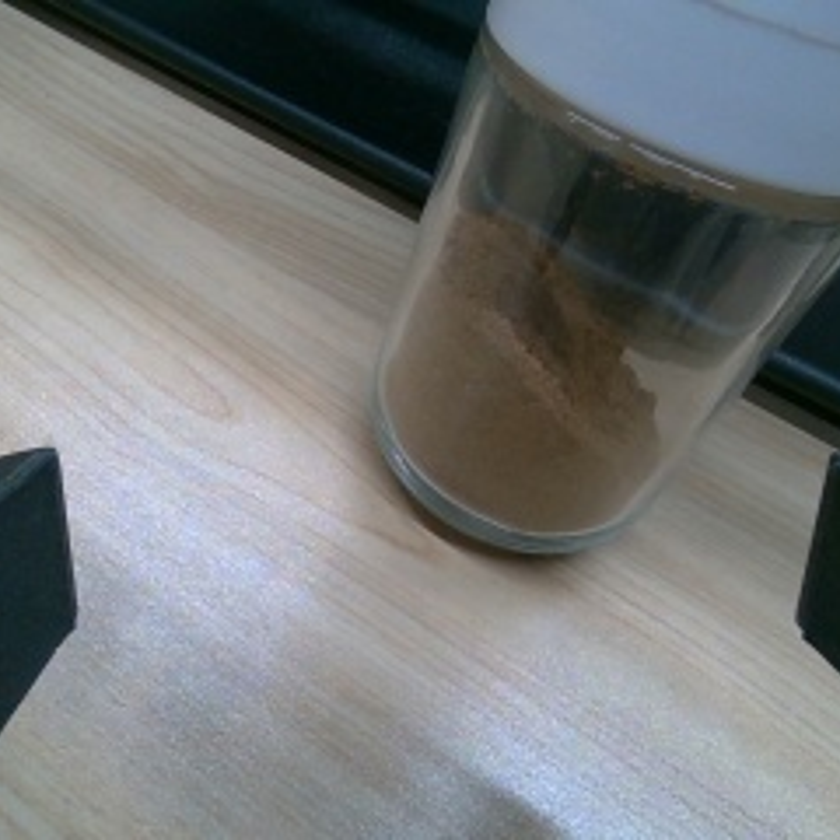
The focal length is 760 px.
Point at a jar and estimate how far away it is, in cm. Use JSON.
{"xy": [694, 138], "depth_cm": 8.1}
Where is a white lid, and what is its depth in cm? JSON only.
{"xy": [803, 96], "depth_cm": 7.6}
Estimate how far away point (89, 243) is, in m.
0.181
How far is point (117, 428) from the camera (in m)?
0.145
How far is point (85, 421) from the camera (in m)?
0.145
